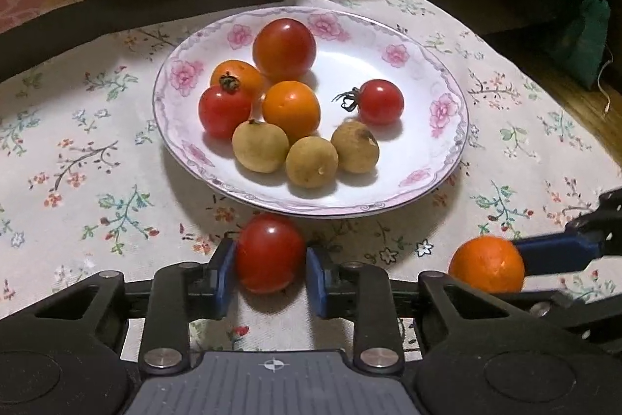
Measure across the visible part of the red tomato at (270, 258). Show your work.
Physical size: about 3.3 cm
Opposite edges: (267, 293), (274, 214)
Size in pixels = sqrt((274 - 267)^2 + (293 - 214)^2) = 79 px
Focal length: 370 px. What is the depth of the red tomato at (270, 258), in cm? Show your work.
Distance from the camera = focal length * physical size / size in pixels = 370 * 3.3 / 79 = 15.5 cm
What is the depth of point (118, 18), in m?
0.266
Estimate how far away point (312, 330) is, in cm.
14.7
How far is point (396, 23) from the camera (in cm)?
31.1
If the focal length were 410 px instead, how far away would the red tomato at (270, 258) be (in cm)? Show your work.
Distance from the camera = focal length * physical size / size in pixels = 410 * 3.3 / 79 = 17.1 cm
